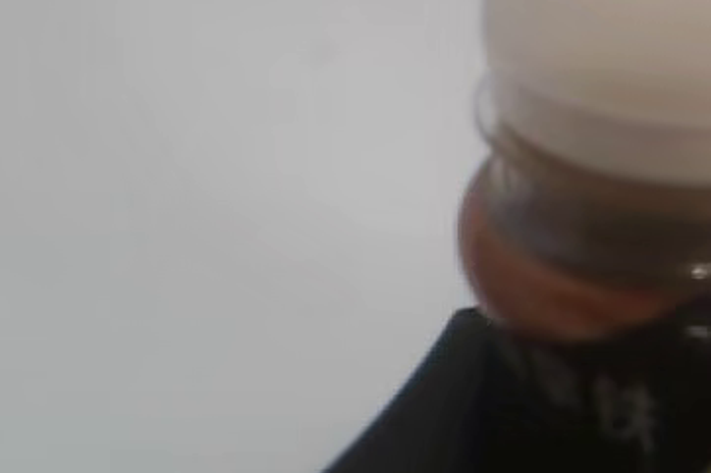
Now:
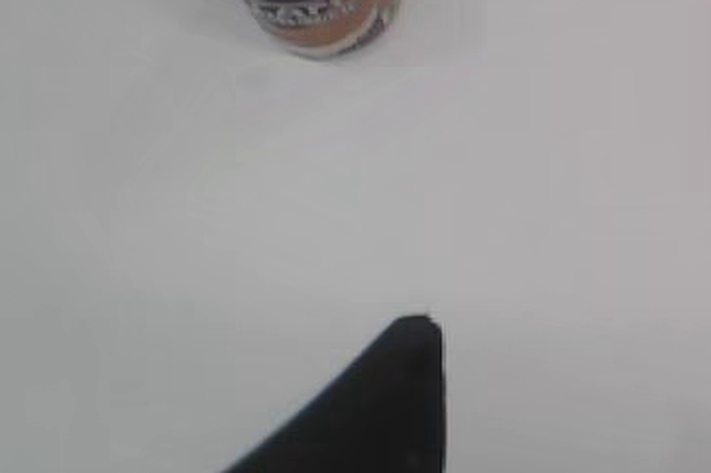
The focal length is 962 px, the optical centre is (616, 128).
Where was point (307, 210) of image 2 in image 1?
[376, 220]
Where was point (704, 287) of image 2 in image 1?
out of view
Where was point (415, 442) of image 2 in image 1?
on the gripper
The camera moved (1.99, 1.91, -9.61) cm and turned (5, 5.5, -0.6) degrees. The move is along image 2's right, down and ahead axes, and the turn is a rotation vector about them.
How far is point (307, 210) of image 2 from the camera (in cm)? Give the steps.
Same point in image 1: (376, 220)
Lens distortion: small
Without the rotation = (376, 220) rotated by (-5, -5.5, 0.6) degrees = (270, 307)
Parallax in y = 307 - 210 = 97 px
Pixels from centre = 307 - 128 = 179 px
Depth = (focal length × move down - pixels from centre × move ahead) / parallax = (962 × 1.91 - 179 × (-9.61)) / 97 = (1837.42 - (-1720.19)) / 97 = 3557.61 / 97 = 36.7 cm
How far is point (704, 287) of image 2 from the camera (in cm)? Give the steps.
Same point in image 1: out of view, so can't triangulate
Depth ≈ 37.8 cm
